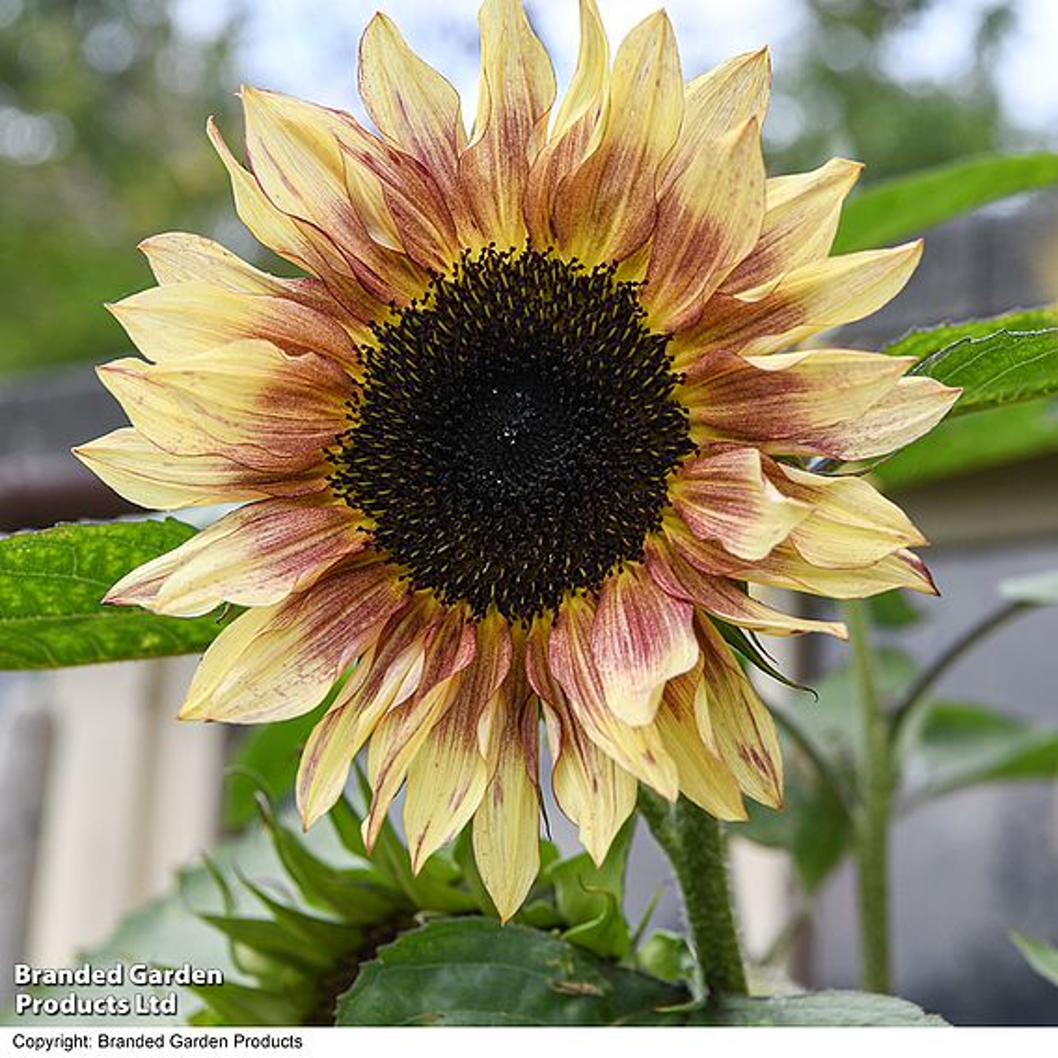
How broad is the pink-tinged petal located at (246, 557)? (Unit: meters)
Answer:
0.017 m.
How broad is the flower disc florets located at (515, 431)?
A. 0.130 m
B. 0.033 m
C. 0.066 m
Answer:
C
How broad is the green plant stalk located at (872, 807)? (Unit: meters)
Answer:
0.008 m.
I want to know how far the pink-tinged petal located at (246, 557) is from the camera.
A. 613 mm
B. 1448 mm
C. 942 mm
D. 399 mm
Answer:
D
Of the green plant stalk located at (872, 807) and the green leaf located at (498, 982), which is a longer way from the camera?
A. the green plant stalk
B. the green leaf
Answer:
A
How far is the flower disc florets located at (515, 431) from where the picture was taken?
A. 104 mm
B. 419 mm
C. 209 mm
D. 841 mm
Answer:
B
